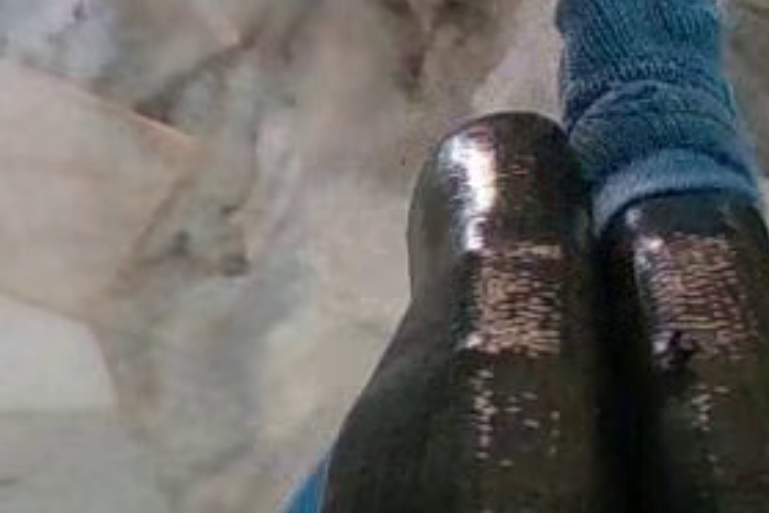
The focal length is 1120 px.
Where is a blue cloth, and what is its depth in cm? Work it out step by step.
Pixel: (649, 108)
Endpoints: (563, 110), (724, 74)
Span in pixels = √((724 - 563)² + (110 - 74)²) = 165 px
Real span ≈ 1.4 cm
Depth = focal length × real span / span in pixels = 1120 × 1.4 / 165 = 9.5 cm
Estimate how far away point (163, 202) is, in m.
0.92
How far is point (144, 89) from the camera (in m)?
0.98
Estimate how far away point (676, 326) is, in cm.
6.6
